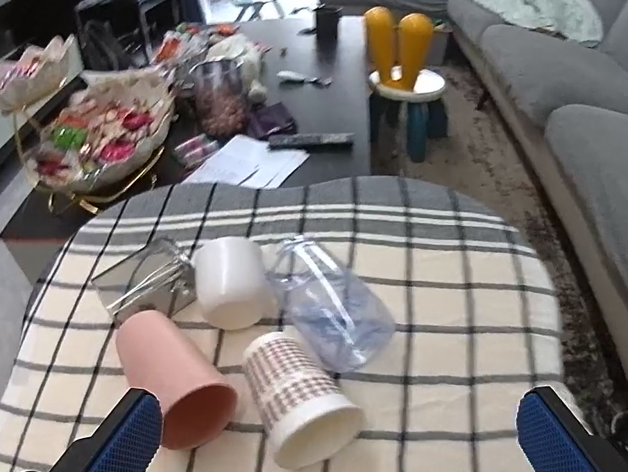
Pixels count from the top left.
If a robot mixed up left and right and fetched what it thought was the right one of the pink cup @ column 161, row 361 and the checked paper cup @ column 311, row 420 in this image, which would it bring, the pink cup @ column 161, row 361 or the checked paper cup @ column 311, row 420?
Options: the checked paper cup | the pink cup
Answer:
the pink cup
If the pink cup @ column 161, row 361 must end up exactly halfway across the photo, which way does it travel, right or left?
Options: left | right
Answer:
right
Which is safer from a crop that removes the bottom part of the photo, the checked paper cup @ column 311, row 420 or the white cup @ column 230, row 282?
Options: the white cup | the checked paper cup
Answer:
the white cup
